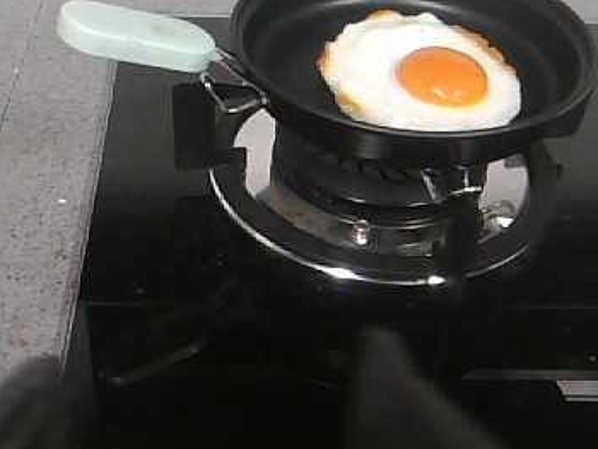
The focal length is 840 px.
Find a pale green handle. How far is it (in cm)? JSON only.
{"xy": [101, 29], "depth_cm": 32.8}
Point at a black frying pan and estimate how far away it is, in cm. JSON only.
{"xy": [303, 4], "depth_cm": 44.0}
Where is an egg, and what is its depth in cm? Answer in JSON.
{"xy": [397, 70], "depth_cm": 38.2}
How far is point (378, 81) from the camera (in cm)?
37.8
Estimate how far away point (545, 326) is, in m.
0.37
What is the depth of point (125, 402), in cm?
33.3
